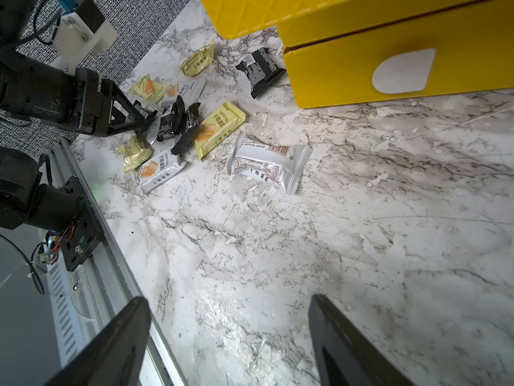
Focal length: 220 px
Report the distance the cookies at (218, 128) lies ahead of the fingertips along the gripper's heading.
Ignoring sideways offset, the cookies at (218, 128) is ahead of the fingertips along the gripper's pointing direction by 9.5 inches.

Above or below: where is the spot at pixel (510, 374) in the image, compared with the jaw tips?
The spot at pixel (510, 374) appears below the jaw tips in the image.

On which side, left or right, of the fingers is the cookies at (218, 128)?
To bring the tool in line with the cookies at (218, 128), nudge it left.

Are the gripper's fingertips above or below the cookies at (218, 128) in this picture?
The gripper's fingertips appear below the cookies at (218, 128) in the picture.

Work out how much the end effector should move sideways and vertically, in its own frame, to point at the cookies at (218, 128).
To line the gripper up with the cookies at (218, 128) in its own frame, it should move 0.6 inches to the left and 0.9 inches up.

